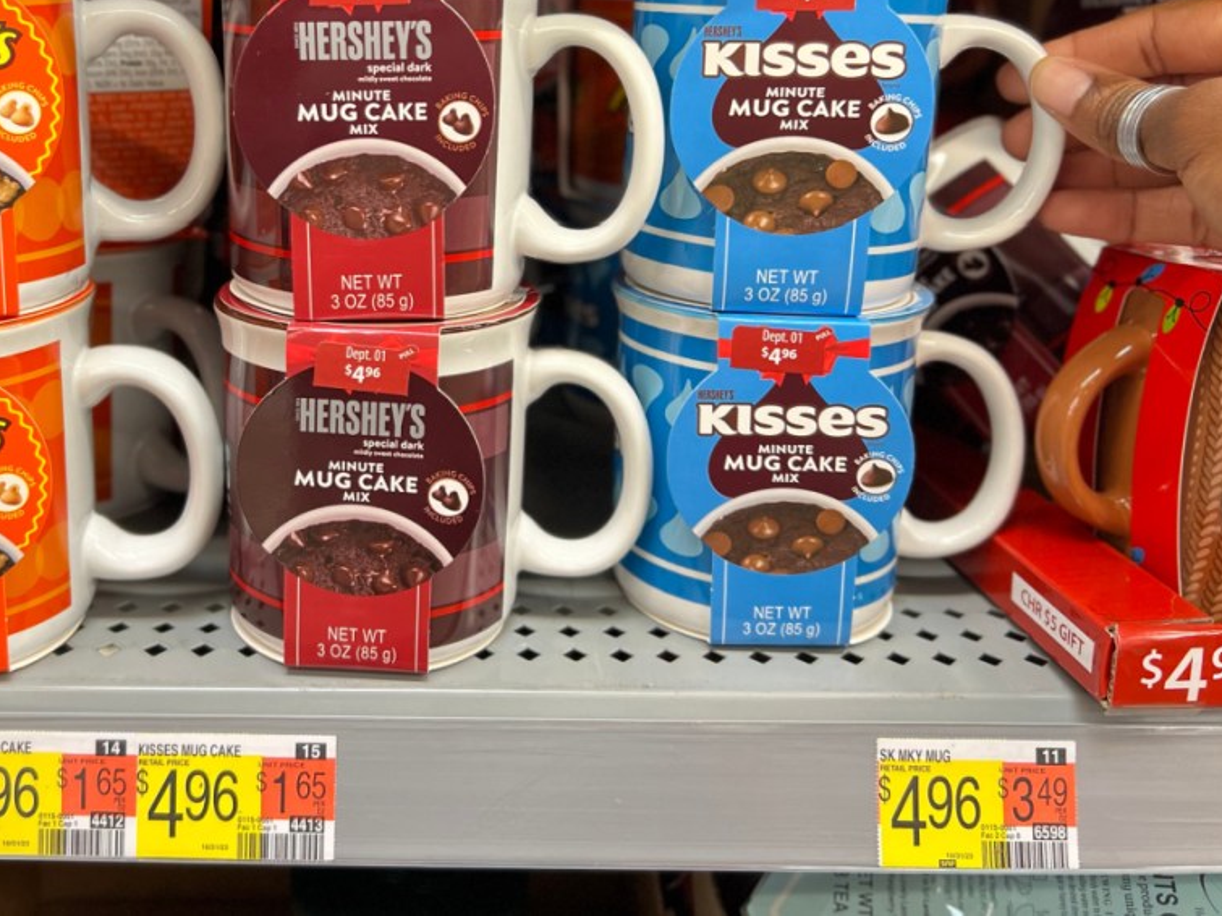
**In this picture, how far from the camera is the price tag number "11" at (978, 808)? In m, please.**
0.503

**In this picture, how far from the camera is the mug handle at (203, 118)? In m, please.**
0.525

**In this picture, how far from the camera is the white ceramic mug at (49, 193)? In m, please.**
0.506

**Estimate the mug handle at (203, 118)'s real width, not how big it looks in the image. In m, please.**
0.038

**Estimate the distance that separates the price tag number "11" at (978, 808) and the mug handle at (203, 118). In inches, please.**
10.6

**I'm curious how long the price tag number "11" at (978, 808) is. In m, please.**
0.051

